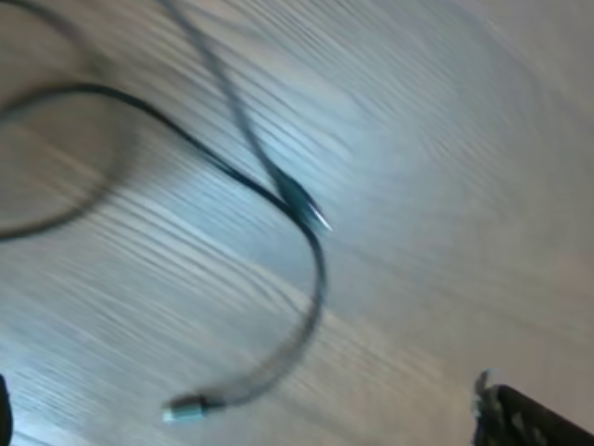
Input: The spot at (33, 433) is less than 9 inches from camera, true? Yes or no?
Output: No.
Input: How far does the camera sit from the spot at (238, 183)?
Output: Approximately 13.4 inches.
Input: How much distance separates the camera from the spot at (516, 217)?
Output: Approximately 15.9 inches.
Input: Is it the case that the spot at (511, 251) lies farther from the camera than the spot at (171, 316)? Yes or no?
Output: Yes.
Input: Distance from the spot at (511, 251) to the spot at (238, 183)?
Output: Approximately 8.4 inches.
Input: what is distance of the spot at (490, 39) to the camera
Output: Approximately 14.4 inches.
